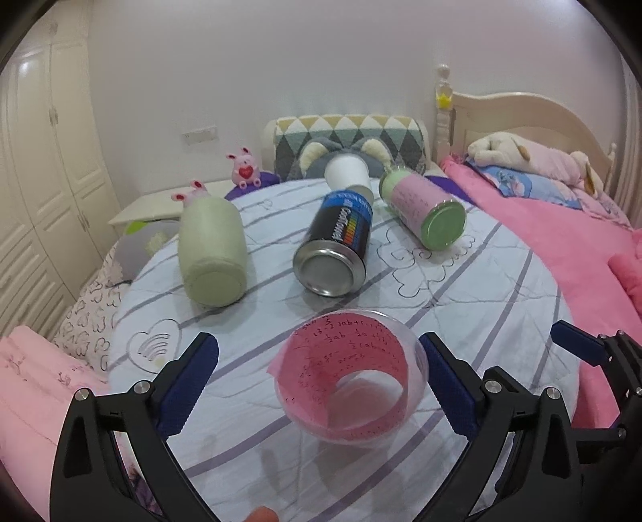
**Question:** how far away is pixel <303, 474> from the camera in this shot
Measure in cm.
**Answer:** Approximately 10.6cm

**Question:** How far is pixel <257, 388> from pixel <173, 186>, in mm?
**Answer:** Approximately 1616mm

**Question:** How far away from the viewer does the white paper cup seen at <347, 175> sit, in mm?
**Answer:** Approximately 331mm

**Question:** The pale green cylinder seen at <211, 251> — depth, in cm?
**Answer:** Approximately 19.9cm

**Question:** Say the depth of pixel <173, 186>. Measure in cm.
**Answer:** Approximately 137.1cm

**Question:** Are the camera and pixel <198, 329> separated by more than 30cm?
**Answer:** No

